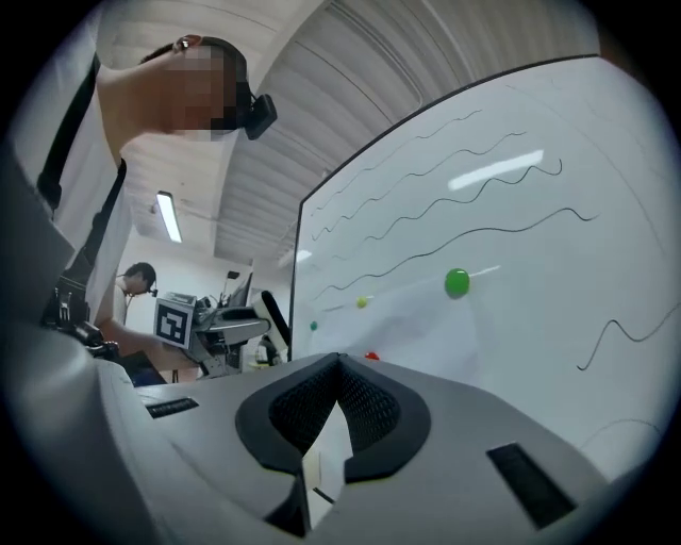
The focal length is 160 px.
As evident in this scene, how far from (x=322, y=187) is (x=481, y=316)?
1.776 feet

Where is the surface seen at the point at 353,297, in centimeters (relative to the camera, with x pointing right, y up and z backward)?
(2.3, -5.0, -28.8)

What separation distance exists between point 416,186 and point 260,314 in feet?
1.15

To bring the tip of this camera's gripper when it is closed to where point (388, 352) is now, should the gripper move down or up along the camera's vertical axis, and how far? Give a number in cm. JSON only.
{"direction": "down", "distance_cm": 6.5}

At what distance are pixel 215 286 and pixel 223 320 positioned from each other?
3508 mm

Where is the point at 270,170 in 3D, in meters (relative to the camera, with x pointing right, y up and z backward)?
(-0.809, 1.145, -1.607)

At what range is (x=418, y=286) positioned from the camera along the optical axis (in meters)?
0.21

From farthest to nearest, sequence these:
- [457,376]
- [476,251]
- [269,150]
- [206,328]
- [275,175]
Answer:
[275,175], [269,150], [206,328], [476,251], [457,376]

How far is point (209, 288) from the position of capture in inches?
106.07

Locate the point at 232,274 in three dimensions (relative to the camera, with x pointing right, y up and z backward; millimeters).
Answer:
(-1127, -43, -1496)

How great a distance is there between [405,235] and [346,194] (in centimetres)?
22.8

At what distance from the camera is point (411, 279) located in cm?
22.1

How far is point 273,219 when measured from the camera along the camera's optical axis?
240.1cm

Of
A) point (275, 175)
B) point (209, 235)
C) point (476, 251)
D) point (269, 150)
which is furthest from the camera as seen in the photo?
point (209, 235)

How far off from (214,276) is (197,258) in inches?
20.85

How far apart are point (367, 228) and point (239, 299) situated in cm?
119.8

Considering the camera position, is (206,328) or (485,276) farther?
(206,328)

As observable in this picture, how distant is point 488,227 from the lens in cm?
15.9

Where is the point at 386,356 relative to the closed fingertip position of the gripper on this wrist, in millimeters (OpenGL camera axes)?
(73, -71, -105)

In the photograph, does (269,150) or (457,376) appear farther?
(269,150)

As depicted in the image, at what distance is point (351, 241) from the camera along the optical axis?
33.4cm

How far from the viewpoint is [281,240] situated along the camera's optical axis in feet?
9.63

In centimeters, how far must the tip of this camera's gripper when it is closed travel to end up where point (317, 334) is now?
24.0

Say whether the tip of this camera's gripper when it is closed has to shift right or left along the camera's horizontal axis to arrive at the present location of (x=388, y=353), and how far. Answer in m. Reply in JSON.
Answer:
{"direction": "right", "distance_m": 0.076}

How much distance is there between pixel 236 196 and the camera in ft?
6.11

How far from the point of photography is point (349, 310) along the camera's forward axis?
286 mm

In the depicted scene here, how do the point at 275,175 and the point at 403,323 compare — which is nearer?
the point at 403,323
